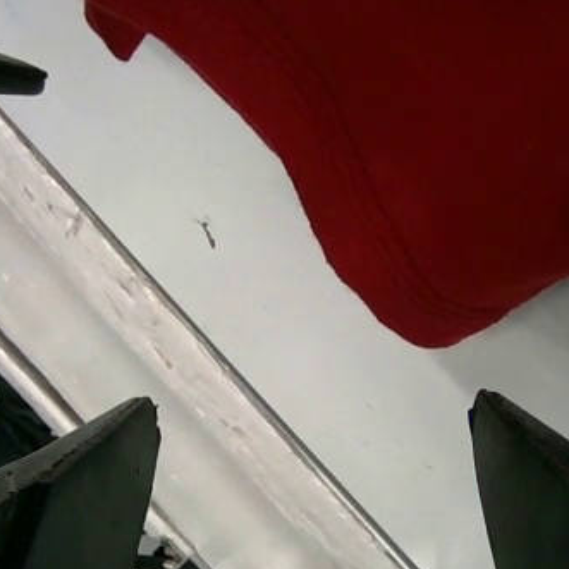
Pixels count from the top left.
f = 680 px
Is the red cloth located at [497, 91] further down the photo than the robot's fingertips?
No.

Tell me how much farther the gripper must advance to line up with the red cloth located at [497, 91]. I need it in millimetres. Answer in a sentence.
The fingertips would draw level with the red cloth located at [497, 91] after a forward move of 28 millimetres.

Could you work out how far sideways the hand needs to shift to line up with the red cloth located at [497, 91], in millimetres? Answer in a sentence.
Laterally, the red cloth located at [497, 91] lies away from the gripper tips by 34 millimetres right.

